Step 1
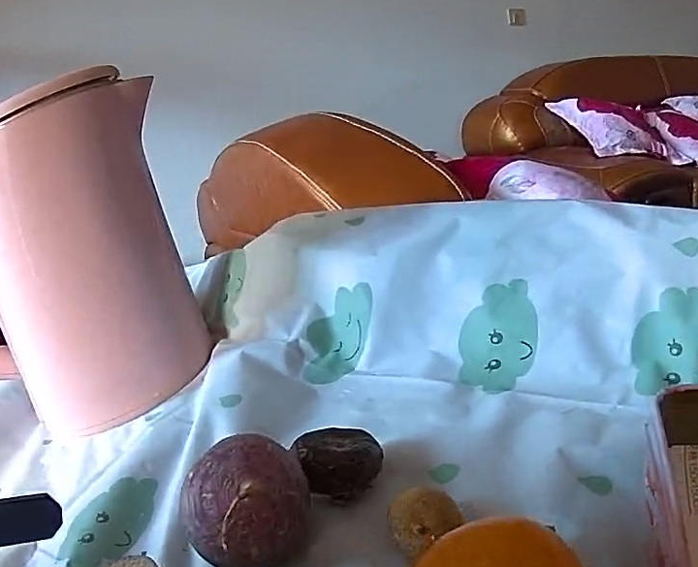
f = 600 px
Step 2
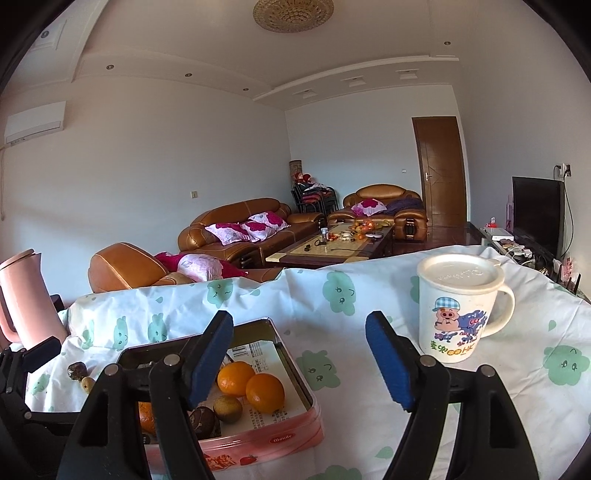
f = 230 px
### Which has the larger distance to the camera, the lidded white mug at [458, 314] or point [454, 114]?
point [454, 114]

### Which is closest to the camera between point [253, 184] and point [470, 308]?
point [470, 308]

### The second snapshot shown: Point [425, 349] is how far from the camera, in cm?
21

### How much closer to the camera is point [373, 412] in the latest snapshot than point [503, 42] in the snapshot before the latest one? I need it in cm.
251

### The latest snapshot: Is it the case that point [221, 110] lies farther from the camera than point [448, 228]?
No

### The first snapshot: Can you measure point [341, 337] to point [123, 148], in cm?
19

